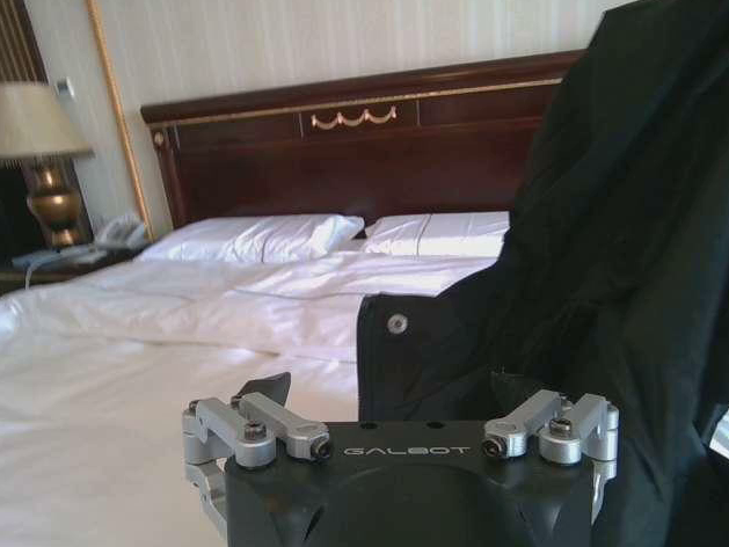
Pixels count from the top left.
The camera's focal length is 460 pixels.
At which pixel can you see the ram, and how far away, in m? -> Not in frame.
How far apart, point to point, are pixel (235,298) and the lamp located at (41,137), in m? -> 1.54
